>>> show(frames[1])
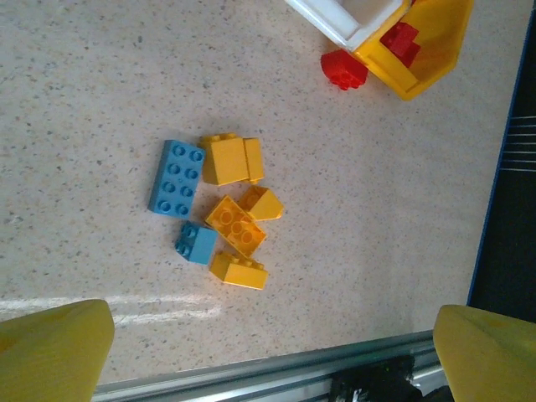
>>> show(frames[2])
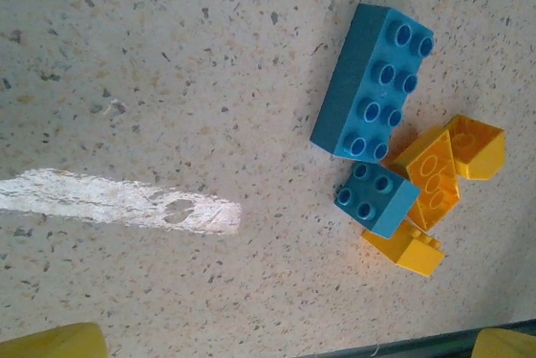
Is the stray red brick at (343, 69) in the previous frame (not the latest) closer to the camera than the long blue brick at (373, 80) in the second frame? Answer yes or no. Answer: No.
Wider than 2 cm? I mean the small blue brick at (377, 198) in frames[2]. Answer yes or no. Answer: Yes.
